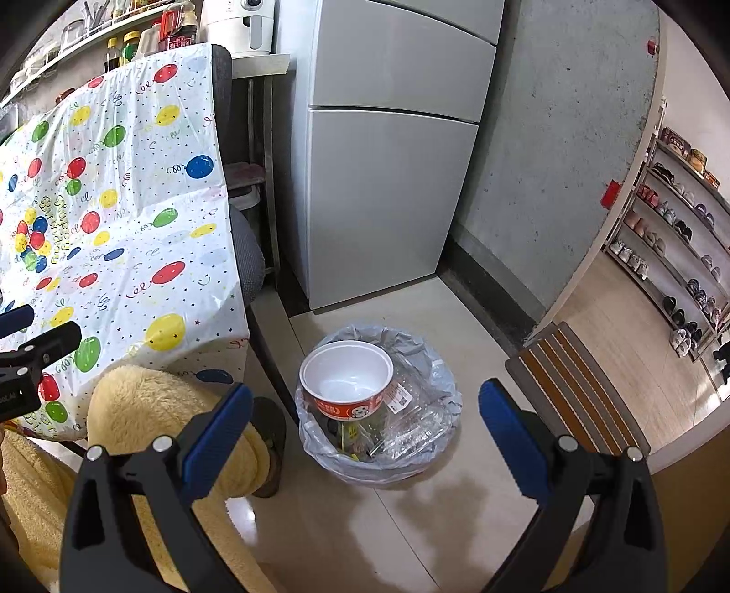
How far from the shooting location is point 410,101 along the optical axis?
50.7 cm

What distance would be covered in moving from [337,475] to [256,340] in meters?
0.25

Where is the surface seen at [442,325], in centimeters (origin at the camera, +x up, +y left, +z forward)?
(-5.7, -26.1, 91.4)

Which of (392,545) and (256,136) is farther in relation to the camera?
(256,136)

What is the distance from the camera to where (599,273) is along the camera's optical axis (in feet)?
4.40

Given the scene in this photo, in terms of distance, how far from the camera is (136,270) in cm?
30.0

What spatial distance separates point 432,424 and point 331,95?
62.0 centimetres

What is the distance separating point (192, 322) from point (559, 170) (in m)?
0.86

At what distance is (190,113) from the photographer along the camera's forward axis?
0.35 meters

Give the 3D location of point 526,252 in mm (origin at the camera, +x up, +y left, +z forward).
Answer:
(172, -501, 755)

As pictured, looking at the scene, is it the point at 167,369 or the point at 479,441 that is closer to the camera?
the point at 167,369

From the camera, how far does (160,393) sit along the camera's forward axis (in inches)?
8.14

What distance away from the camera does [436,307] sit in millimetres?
966

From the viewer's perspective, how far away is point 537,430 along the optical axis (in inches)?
2.79

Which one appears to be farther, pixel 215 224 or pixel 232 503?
pixel 232 503

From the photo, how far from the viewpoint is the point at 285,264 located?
35.79 inches

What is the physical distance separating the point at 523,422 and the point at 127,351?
0.34 meters

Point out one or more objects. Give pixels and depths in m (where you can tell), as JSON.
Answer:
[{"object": "clear plastic bag", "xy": [429, 461]}, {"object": "red band", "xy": [348, 411]}, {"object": "slipper", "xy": [272, 429], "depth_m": 0.595}, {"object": "striped doormat", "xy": [575, 388], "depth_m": 0.748}, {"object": "grey fridge", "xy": [388, 151], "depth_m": 0.586}]
